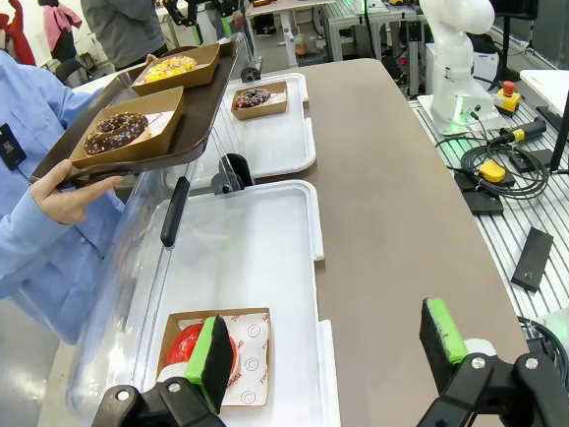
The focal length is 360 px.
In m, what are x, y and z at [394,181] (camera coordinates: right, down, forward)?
(0.197, -0.057, 0.615)

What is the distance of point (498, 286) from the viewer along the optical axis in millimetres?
426

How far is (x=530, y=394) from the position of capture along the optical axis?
7.8 centimetres

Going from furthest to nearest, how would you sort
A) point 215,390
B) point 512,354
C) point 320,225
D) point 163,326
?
1. point 320,225
2. point 163,326
3. point 512,354
4. point 215,390

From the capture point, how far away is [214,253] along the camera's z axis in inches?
22.17

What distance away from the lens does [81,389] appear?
0.839 feet

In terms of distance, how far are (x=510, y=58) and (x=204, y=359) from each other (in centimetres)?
407.5

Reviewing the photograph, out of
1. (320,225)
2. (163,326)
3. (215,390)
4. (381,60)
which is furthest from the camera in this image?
(381,60)

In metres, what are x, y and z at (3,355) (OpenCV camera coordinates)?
(-1.657, 0.836, 1.498)

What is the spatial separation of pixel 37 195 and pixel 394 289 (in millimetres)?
483

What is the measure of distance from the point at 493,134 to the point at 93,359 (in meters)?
1.039

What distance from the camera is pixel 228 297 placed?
1.633 ft

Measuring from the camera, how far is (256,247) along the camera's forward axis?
0.557 m

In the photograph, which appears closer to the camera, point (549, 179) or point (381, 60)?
point (549, 179)

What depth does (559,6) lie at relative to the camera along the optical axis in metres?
2.102

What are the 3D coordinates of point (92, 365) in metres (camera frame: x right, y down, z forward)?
(-0.177, 0.140, 0.275)

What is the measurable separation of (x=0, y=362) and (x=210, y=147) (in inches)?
76.02

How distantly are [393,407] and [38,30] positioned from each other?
5.087 meters

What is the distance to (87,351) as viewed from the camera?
287 mm

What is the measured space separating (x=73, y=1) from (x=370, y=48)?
11.985ft

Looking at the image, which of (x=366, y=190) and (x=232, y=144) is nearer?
(x=366, y=190)

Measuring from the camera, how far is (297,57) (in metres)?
2.550

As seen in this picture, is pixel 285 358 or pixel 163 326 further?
pixel 163 326
